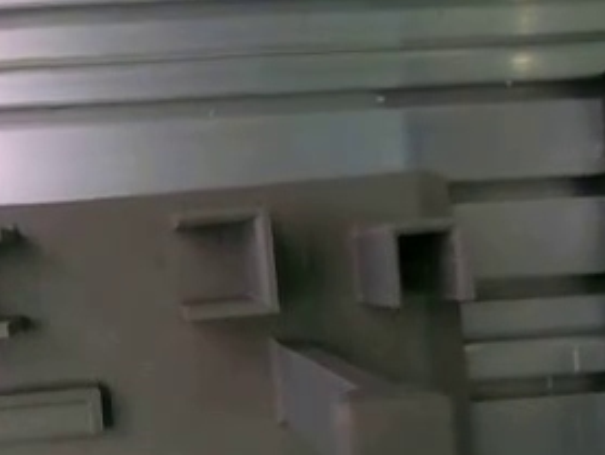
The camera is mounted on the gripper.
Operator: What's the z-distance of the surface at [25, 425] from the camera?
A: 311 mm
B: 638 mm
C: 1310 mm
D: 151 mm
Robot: A: 311 mm
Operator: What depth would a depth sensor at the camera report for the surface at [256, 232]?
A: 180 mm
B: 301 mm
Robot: B: 301 mm
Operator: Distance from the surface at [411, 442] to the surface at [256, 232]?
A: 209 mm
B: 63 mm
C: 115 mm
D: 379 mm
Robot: C: 115 mm
